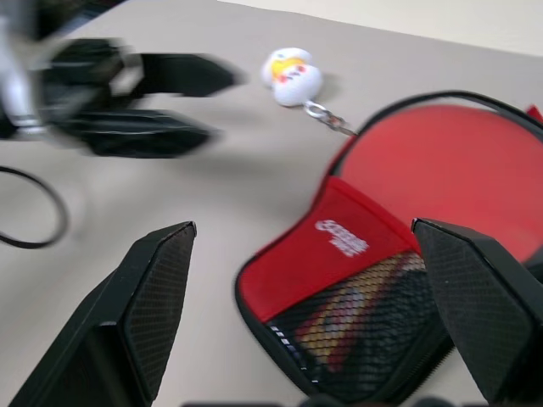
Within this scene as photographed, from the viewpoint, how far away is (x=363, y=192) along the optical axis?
0.889 feet

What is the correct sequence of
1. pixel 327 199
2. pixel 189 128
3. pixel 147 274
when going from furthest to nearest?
pixel 327 199 > pixel 189 128 > pixel 147 274

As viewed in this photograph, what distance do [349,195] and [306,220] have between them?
3.8 centimetres

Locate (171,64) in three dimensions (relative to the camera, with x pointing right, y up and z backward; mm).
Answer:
(-66, 98, -232)

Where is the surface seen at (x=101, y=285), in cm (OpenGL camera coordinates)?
(-3.4, -1.7, -6.8)

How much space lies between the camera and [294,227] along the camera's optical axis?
0.804 ft

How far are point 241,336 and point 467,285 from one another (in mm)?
180

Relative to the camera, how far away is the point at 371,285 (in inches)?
8.25

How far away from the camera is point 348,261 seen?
0.219 m

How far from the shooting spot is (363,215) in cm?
23.9

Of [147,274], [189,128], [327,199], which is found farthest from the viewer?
[327,199]

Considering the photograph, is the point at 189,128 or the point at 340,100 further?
the point at 340,100

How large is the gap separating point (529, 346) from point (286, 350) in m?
0.156

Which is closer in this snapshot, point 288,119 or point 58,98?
point 58,98

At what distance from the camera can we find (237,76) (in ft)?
0.768

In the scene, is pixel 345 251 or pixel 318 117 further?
pixel 318 117

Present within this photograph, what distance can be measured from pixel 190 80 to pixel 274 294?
0.520ft

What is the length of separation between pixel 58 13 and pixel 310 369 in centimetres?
24.6

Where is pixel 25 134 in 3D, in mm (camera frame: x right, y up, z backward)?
(-152, 44, -207)

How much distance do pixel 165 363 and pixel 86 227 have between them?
271 millimetres

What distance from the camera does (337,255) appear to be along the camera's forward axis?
22.2cm

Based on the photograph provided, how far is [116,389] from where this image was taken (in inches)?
2.46

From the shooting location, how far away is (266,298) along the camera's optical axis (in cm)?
21.5
